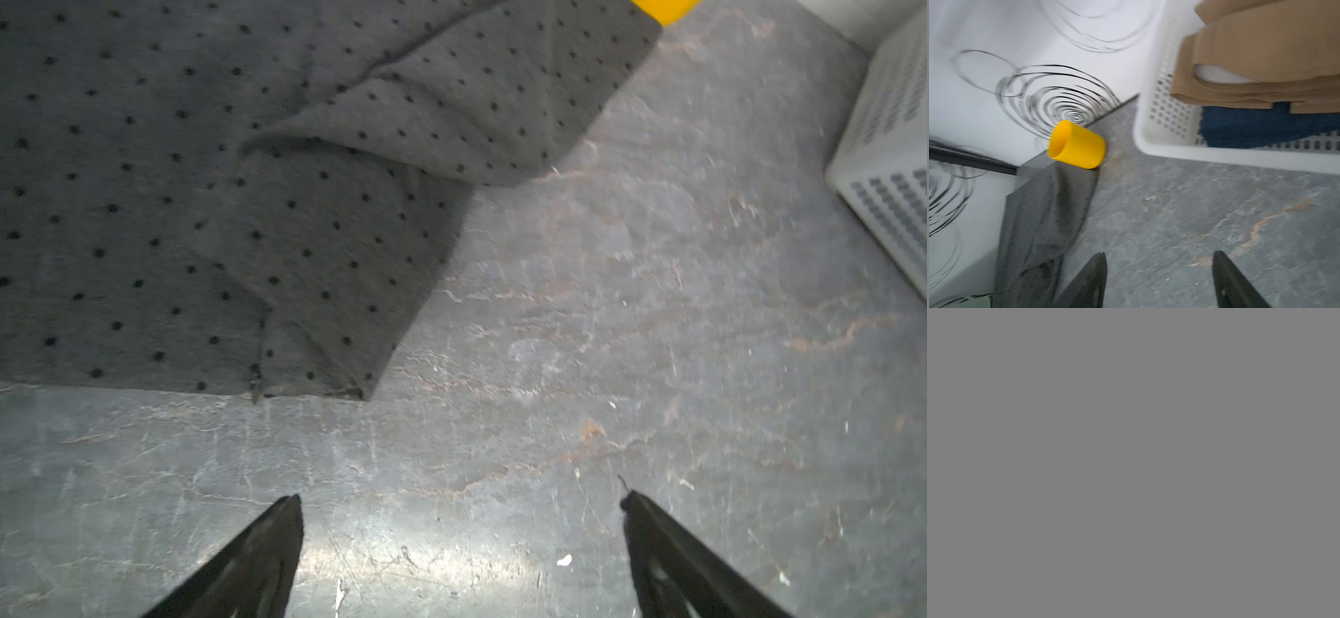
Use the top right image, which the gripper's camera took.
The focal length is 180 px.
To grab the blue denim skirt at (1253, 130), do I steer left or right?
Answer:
right
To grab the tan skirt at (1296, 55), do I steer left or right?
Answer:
right
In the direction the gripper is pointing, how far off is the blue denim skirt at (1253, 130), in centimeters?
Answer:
about 13.5 centimeters
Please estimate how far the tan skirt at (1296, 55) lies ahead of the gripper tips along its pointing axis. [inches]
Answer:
about 4.9 inches
